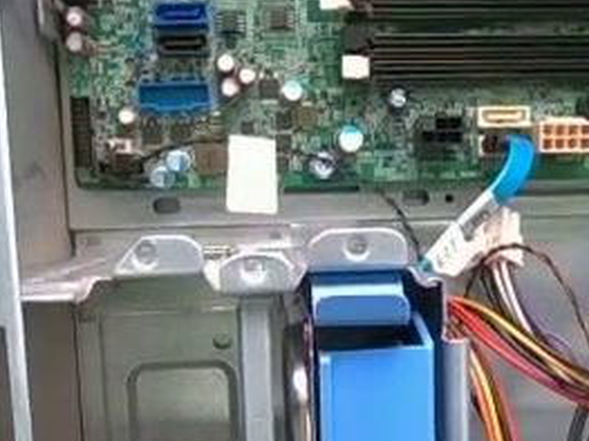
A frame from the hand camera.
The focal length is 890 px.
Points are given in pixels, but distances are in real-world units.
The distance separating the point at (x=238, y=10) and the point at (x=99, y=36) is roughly 0.047 metres.
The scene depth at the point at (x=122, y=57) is 0.306 metres.
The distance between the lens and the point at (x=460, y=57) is 0.306 metres.
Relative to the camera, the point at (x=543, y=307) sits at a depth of 0.321 metres.
